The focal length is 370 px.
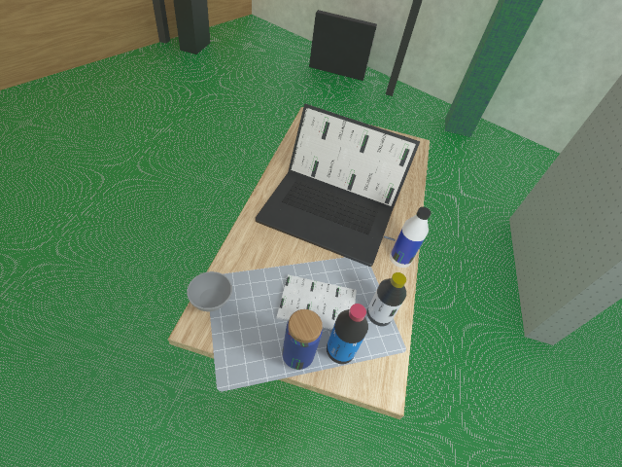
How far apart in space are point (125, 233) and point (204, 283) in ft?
3.94

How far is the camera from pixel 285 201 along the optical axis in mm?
1057

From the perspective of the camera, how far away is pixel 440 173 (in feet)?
8.16

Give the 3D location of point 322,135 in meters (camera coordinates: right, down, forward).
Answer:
(0.032, -0.282, 1.070)

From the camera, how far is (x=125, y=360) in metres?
1.44

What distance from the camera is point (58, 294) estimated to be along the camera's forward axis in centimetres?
158.6

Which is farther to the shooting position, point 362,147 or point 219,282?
point 362,147

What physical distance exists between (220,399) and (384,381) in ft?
2.82

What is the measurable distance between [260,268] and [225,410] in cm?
75.5

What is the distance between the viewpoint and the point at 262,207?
1.03m

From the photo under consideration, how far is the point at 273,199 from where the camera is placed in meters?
1.06

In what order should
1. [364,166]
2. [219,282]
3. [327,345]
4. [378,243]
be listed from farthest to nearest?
[364,166], [378,243], [219,282], [327,345]

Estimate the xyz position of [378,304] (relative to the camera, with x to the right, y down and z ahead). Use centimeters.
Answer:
(14.6, 15.2, 80.1)

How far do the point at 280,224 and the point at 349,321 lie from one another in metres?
0.40

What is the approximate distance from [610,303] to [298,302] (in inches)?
52.60

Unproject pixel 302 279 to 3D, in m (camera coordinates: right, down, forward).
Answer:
(-0.020, 0.112, 0.896)

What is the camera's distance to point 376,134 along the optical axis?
1.02 m

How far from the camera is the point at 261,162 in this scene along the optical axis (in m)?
2.33

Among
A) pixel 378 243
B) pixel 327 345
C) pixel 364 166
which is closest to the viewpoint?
pixel 327 345

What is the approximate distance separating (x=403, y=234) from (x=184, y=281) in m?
1.16

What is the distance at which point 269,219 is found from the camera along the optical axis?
3.304 ft

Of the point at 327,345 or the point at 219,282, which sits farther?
the point at 219,282
